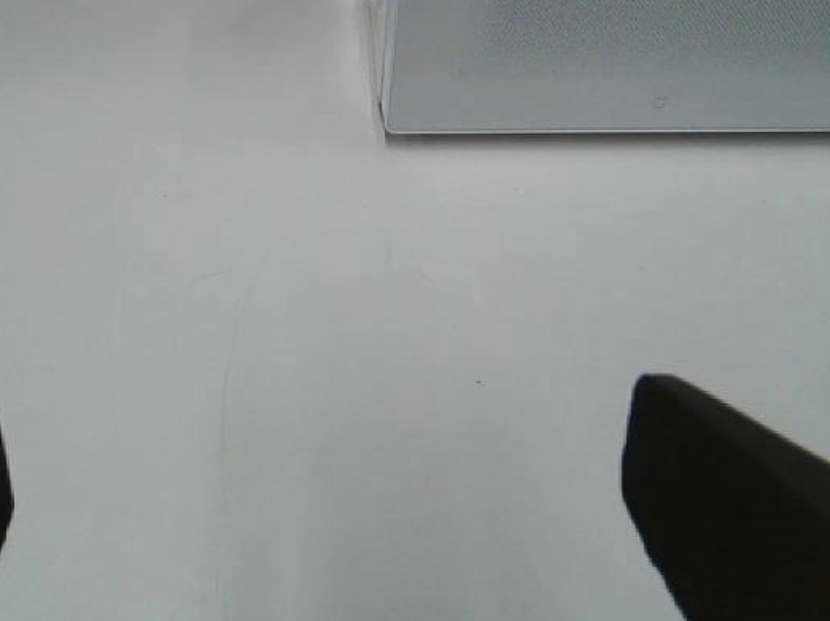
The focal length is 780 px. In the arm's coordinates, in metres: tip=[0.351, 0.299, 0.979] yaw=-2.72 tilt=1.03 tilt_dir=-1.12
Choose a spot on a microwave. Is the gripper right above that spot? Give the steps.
Microwave: pixel (520, 32)
Where the gripper would land: below the image
Offset right in the image ≈ 0.119 m
Offset up in the image ≈ 0.360 m
Image right, in the arm's axes = (cos(yaw), sin(yaw)) = (cos(-2.72), sin(-2.72)) = (-0.912, -0.409)
Image up, in the arm's axes = (-sin(yaw), cos(yaw)) = (0.409, -0.912)
Move = offset right · image right + offset up · image up = 0.119 · (-0.912, -0.409) + 0.360 · (0.409, -0.912) = (0.039, -0.377) m
New position = tip + move = (0.351, 0.299) + (0.039, -0.377) = (0.390, -0.078) m
Distance to move = √(0.039² + (-0.377)²) = 0.379 m
Lined up (within 0.02 m)? 0.379 ≥ 0.02, so no
